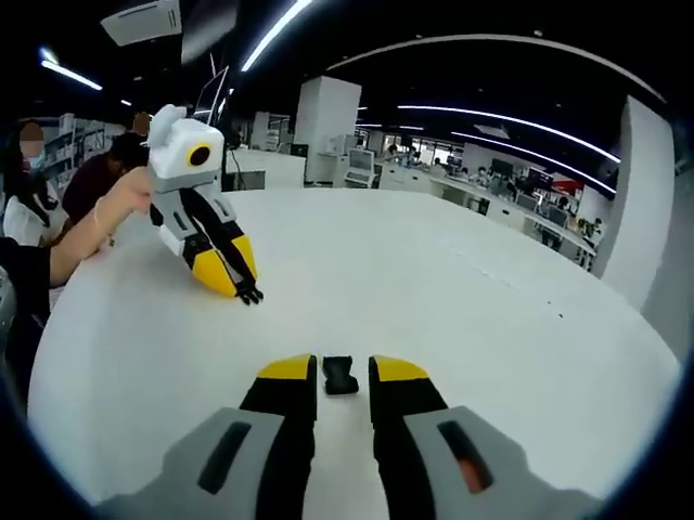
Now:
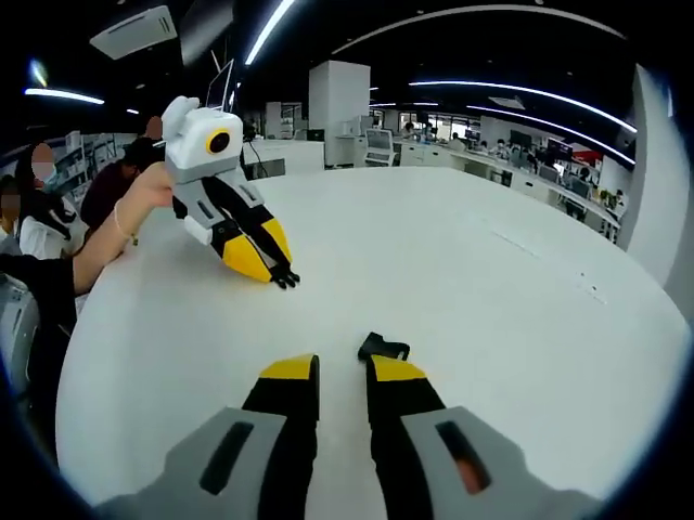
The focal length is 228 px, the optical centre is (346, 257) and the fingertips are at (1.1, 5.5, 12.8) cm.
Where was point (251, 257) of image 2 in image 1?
[218, 271]
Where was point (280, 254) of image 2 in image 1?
[246, 270]
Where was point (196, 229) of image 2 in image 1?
[170, 239]
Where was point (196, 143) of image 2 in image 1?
[178, 154]
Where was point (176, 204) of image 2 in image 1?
[153, 211]
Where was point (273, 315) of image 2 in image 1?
[238, 329]
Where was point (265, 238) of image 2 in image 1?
[233, 254]
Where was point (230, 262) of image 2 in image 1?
[199, 275]
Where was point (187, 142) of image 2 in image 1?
[169, 152]
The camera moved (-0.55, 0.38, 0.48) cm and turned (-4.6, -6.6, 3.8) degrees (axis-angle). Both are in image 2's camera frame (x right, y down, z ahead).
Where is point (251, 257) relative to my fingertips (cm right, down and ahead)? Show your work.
In image 1: (218, 271)
Lens distortion: too large to triangulate
Estimated depth ≈ 19.5 cm
Right of the camera ≈ -8.7 cm
Down from the camera ≈ 0.0 cm
From the fingertips = (right, down, depth) - fingertips = (-8.7, 0.0, 19.5) - (1.1, 5.5, 12.8) = (-9.8, -5.5, 6.7) cm
Between the fingers? no
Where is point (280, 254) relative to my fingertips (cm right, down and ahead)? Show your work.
In image 1: (246, 270)
Lens distortion: small
Corrected for the turn = (246, 270) rotated by (4.6, 6.6, -3.8) degrees = (277, 257)
Parallax in x = 277 - 280 = -3 px, too small to triangulate
Estimated depth ≈ 21.8 cm
Right of the camera ≈ -6.5 cm
Down from the camera ≈ -0.4 cm
From the fingertips = (right, down, depth) - fingertips = (-6.5, -0.4, 21.8) - (1.1, 5.5, 12.8) = (-7.6, -5.9, 9.0) cm
Between the fingers? no
